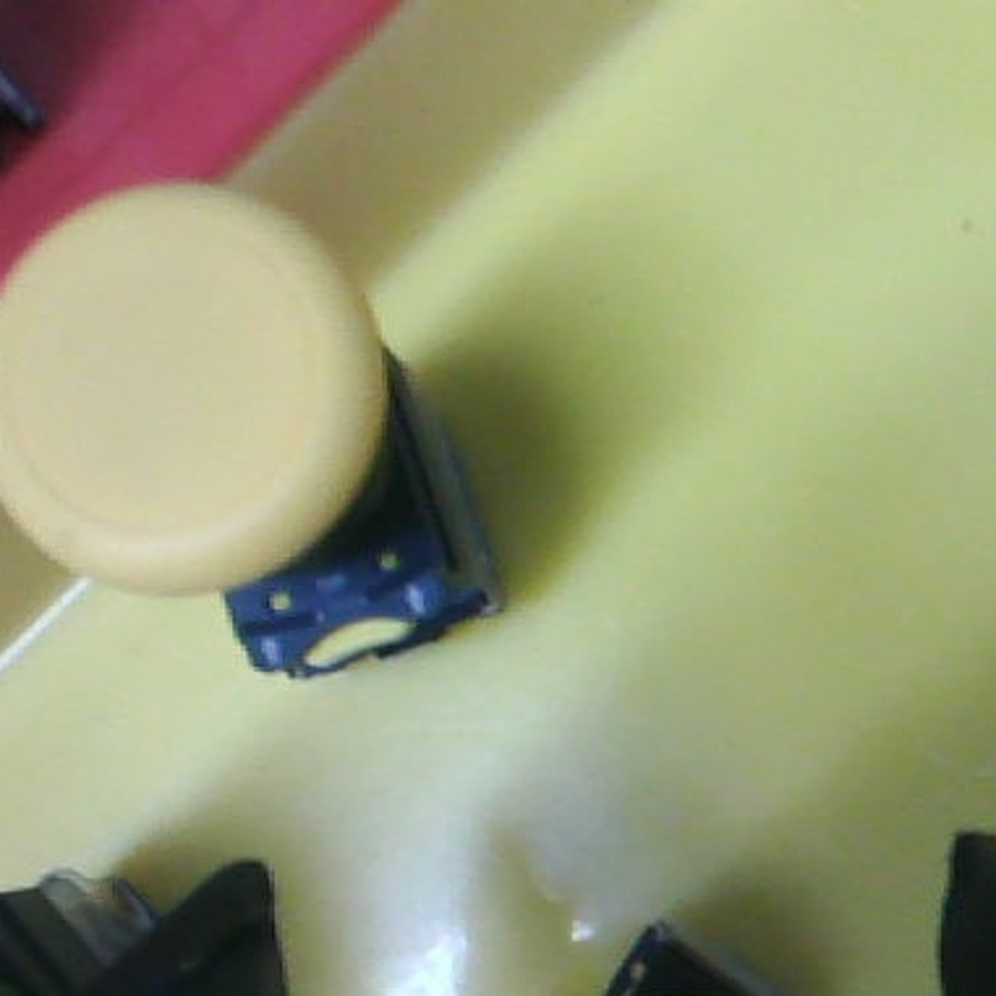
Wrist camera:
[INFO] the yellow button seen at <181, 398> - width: 3.8 cm
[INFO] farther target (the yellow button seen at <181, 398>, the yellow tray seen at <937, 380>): The yellow tray
